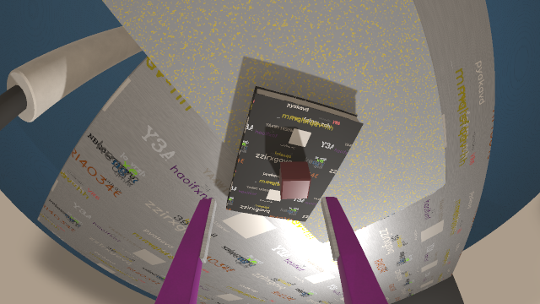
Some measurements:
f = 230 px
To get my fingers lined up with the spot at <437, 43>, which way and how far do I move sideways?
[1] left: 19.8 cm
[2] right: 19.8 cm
2
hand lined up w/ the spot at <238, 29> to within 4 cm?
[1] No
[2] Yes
1
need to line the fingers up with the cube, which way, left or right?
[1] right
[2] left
1
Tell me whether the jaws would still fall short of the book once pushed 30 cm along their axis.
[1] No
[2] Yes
1
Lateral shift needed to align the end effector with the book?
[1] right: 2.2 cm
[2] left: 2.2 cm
1
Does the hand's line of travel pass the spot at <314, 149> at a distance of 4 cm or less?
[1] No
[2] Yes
1
